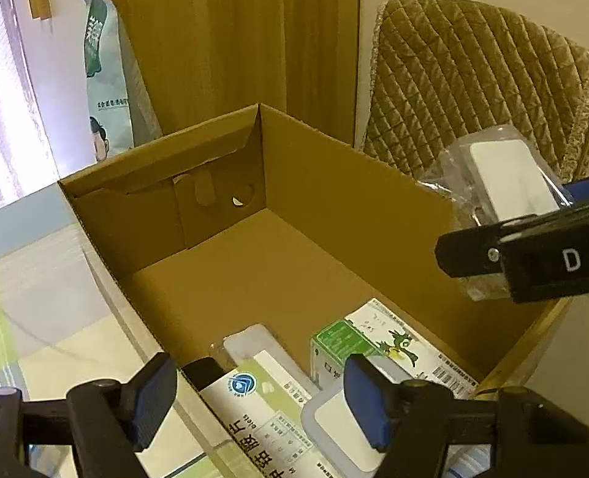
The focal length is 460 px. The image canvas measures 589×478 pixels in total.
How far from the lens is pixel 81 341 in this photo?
37.3cm

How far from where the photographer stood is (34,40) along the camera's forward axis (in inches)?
36.88

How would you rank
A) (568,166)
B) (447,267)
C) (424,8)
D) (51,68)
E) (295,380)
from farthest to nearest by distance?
(51,68) > (424,8) > (568,166) > (295,380) > (447,267)

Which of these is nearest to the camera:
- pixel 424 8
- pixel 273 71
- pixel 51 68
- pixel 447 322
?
pixel 447 322

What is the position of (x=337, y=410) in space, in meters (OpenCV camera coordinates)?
(0.025, 0.094, 0.239)

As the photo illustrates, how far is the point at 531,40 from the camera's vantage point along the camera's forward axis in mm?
562

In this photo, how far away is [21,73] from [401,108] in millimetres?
1082

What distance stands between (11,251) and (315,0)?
65.0 centimetres

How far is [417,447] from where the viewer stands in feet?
0.24

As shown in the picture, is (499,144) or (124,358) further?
(124,358)

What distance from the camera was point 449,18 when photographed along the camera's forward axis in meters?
0.65

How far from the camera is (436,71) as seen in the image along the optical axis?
708mm

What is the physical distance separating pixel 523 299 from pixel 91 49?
463 mm

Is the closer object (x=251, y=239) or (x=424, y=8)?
(x=251, y=239)

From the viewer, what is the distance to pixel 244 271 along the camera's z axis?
1.456 feet

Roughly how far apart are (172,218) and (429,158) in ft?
1.70

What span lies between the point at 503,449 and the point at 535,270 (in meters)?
0.06

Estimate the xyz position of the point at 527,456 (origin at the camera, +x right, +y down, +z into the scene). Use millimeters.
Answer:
(40, 36, 64)

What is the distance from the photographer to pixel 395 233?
0.36m

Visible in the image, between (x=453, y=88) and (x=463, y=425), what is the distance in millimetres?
713

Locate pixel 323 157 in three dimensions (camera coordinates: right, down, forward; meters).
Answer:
(0.026, -0.072, 0.398)

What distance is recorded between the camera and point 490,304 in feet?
1.01

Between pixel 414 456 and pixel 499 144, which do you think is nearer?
pixel 414 456
